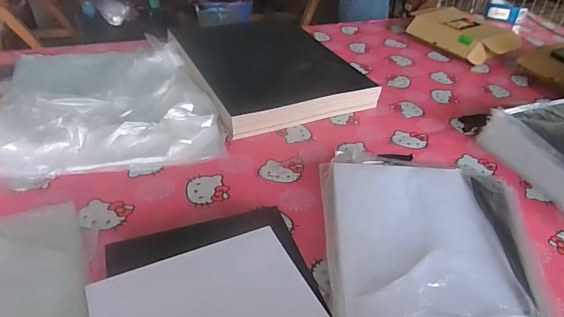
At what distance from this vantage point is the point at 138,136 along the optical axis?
2.940 ft

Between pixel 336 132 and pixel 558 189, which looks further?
pixel 336 132

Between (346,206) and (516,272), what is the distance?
292mm

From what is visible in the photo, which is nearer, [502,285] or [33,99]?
[502,285]

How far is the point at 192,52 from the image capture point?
3.858ft

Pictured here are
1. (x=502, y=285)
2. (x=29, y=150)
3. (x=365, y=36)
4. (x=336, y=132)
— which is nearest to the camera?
(x=502, y=285)

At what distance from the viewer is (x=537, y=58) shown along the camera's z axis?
1208 mm

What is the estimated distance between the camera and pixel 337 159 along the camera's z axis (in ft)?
2.683

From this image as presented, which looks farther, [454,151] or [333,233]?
[454,151]

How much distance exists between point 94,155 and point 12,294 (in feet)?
1.053

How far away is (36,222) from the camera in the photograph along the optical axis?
70.5cm

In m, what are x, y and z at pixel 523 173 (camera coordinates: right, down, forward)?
(0.521, 0.032, 0.805)

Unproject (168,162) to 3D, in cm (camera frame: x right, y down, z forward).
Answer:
(-21.9, 1.2, 83.9)

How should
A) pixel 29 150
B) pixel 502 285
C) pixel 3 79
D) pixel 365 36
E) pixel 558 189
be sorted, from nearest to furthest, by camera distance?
1. pixel 502 285
2. pixel 558 189
3. pixel 29 150
4. pixel 3 79
5. pixel 365 36

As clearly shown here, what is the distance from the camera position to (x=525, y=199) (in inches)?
29.25

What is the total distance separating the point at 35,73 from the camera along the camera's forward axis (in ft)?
3.778

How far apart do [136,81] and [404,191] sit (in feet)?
2.412

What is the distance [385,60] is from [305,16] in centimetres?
164.8

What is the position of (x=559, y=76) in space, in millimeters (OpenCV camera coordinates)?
(842, -249, 1146)

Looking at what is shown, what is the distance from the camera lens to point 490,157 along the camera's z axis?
867 mm

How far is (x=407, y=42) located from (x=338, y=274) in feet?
3.747

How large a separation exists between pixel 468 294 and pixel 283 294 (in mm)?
265

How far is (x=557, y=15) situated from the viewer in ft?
5.789
